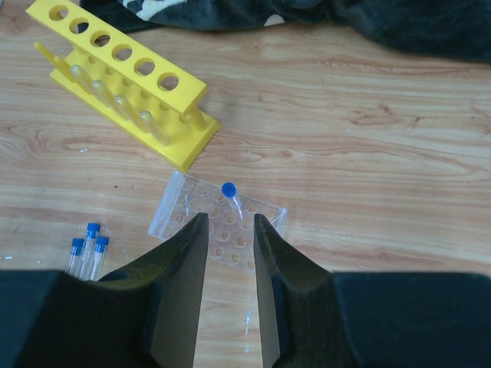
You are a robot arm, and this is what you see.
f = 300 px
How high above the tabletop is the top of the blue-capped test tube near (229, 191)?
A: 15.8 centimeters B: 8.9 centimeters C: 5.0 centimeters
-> B: 8.9 centimeters
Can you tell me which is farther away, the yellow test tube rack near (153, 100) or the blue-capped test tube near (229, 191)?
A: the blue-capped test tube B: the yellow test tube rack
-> B: the yellow test tube rack
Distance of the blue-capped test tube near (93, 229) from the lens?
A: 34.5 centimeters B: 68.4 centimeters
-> A: 34.5 centimeters
